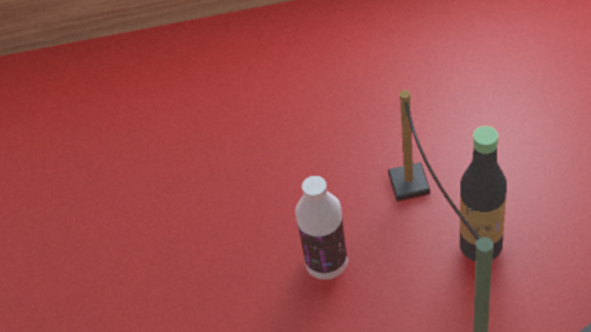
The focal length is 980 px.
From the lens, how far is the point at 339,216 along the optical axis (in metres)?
1.273

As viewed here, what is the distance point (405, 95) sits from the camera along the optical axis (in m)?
1.286

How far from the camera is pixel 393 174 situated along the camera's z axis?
143.3 cm

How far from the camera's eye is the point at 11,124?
63.29 inches

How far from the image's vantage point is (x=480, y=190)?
4.019 ft

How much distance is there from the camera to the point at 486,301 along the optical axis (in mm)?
1028

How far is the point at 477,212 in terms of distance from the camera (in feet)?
4.111

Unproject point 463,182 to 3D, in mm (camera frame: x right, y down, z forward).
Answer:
(214, 21, 1243)

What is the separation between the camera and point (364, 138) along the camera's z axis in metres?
1.503

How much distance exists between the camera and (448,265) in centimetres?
134.1
